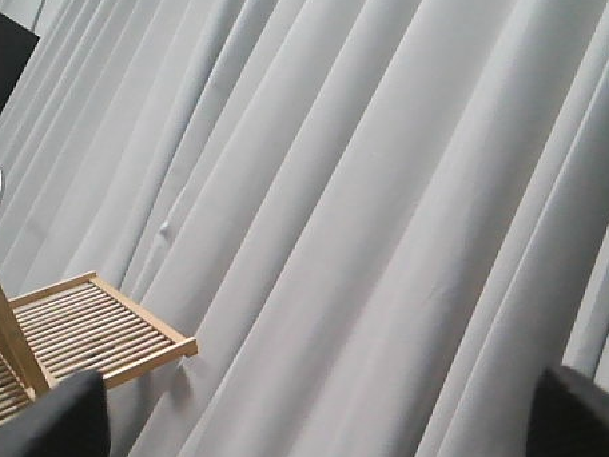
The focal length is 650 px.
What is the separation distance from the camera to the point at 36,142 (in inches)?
80.63

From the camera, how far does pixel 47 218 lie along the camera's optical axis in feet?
5.835

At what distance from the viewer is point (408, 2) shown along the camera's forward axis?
3.103ft

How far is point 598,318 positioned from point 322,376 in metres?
0.376

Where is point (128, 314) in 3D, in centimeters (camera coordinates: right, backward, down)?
(-29.4, -111.0, 14.4)

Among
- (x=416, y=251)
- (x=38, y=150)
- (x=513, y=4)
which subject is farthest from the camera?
(x=38, y=150)

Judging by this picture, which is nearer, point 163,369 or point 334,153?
point 334,153

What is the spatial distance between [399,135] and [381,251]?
15.3 centimetres

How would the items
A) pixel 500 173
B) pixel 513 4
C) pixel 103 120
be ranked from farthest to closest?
pixel 103 120, pixel 513 4, pixel 500 173

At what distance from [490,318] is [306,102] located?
53.5cm

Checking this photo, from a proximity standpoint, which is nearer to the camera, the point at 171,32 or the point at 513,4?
the point at 513,4

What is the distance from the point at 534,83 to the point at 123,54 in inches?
52.76

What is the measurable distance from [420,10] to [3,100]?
2030 mm

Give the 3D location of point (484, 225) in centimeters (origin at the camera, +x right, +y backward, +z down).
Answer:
(20.2, -72.7, -0.4)

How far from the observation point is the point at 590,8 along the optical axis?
2.421 ft

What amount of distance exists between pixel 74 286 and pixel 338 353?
0.637 metres

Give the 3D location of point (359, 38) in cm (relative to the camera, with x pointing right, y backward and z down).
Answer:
(8.1, -95.5, -27.7)

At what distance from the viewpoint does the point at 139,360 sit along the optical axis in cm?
94.4

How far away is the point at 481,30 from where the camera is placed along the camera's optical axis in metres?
0.830

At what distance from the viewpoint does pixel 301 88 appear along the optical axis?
1.072m

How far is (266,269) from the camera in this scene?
3.167 ft

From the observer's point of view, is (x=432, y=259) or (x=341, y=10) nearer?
(x=432, y=259)

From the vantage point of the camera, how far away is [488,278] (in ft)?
2.380
